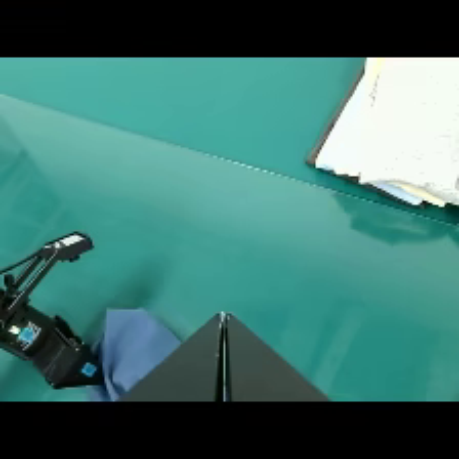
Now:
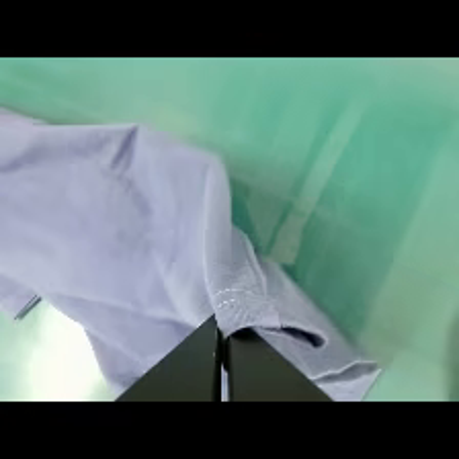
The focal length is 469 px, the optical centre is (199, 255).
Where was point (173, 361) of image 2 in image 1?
on the gripper
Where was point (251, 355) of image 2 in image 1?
on the gripper
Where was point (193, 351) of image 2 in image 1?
on the gripper
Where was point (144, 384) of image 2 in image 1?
on the gripper
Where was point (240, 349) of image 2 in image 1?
on the gripper
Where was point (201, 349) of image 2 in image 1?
on the gripper
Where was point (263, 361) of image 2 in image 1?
on the gripper
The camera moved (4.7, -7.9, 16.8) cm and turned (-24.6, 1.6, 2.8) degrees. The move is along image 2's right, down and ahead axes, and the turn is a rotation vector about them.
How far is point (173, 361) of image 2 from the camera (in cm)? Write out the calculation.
In image 1: it moves with the camera, so can't triangulate
Depth by eye ≈ 12.6 cm
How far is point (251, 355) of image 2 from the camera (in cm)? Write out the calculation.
In image 1: it moves with the camera, so can't triangulate
Depth by eye ≈ 12.9 cm
